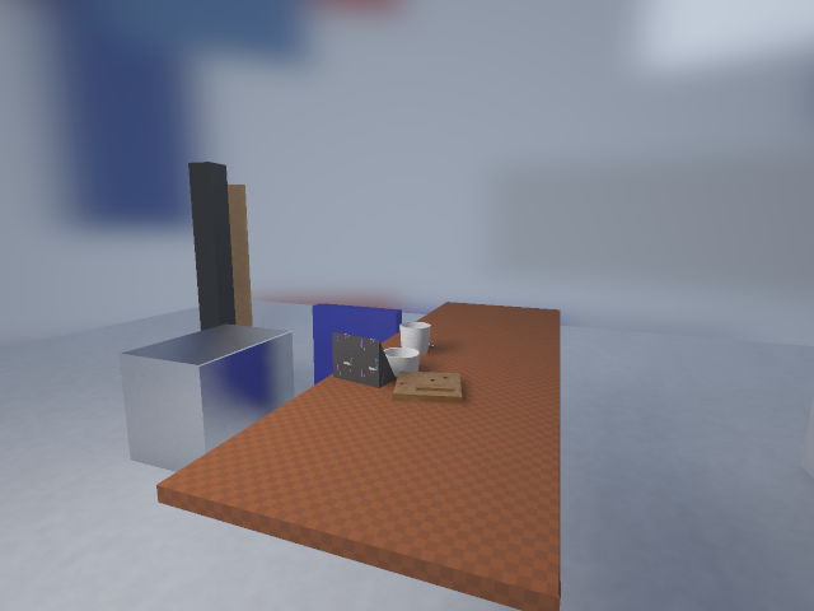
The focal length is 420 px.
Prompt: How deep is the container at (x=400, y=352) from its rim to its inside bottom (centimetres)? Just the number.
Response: 4.4

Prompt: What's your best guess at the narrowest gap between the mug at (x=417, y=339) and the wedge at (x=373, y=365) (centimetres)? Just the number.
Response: 17.4

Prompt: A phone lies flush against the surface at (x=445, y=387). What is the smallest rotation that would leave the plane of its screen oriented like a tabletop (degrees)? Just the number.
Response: 1

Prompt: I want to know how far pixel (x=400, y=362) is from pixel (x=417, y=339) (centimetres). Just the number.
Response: 16.9

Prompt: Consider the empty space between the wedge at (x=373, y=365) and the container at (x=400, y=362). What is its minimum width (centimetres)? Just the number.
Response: 1.3

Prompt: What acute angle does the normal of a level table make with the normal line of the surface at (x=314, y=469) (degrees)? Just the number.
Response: 0

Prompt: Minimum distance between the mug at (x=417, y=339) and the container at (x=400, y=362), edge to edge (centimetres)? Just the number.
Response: 7.4

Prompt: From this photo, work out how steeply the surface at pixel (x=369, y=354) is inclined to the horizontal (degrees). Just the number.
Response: 90

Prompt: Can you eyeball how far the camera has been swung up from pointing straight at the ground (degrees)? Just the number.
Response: 80

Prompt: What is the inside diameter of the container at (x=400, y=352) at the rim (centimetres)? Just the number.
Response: 8.3

